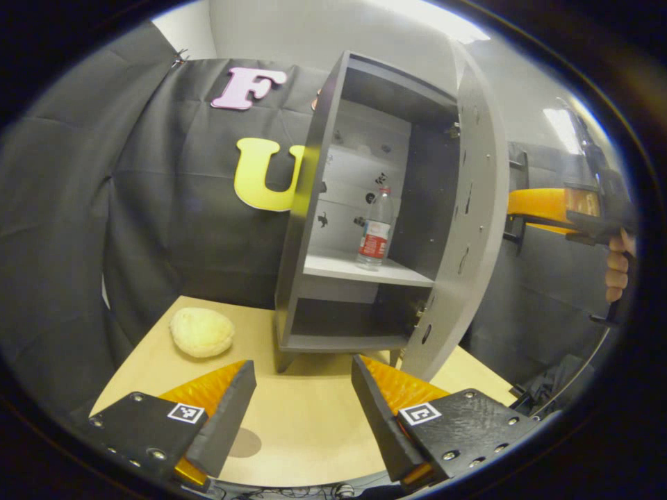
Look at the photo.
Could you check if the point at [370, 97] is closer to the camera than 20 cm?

No

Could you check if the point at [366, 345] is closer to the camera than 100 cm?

Yes

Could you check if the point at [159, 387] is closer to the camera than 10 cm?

No

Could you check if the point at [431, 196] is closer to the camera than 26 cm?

No

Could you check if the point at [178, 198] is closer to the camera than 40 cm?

No

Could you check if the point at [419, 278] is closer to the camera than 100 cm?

Yes

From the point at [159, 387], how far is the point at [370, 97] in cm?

112.8 cm

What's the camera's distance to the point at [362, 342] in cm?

52.5 cm

